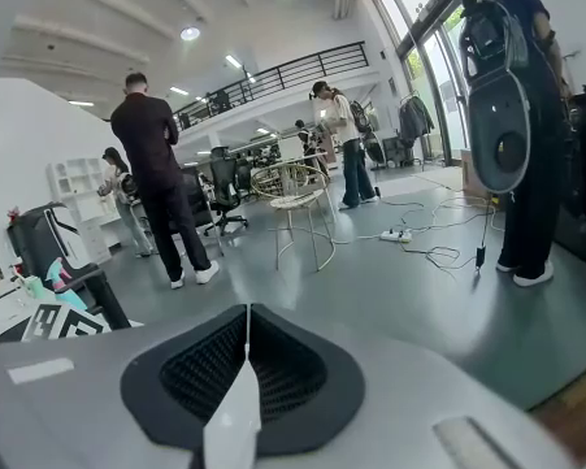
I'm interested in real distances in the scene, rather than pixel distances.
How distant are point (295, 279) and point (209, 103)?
21.825 feet

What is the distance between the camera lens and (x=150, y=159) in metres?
1.070

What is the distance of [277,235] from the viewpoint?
204.5cm

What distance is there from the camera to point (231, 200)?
241.5 centimetres

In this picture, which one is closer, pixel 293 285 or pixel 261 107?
pixel 293 285

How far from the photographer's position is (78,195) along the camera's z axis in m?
2.003

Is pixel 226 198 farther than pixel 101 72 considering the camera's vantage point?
No

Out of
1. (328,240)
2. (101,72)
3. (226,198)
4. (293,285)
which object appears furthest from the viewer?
(101,72)

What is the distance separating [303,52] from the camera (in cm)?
416.0

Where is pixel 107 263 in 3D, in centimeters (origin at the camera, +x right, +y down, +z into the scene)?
(-287.0, 56.6, 225.1)

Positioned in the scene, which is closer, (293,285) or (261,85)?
(293,285)

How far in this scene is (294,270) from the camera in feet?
4.543

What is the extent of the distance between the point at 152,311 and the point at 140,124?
4.421 feet

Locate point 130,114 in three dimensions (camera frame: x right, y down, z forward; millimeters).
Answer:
(-1100, -822, 902)

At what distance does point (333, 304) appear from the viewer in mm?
1011

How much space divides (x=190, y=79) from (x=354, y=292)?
7.621 metres

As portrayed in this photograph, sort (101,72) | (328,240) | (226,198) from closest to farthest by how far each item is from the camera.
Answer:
(328,240)
(226,198)
(101,72)

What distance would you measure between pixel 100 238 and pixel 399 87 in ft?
21.412

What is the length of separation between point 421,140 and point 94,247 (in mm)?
6493

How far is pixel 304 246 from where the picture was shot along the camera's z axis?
5.656ft

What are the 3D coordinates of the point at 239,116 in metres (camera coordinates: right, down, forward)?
(-1.469, -3.500, 4.997)

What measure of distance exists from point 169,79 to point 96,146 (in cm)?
448.0

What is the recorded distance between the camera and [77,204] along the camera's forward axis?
1.967 meters
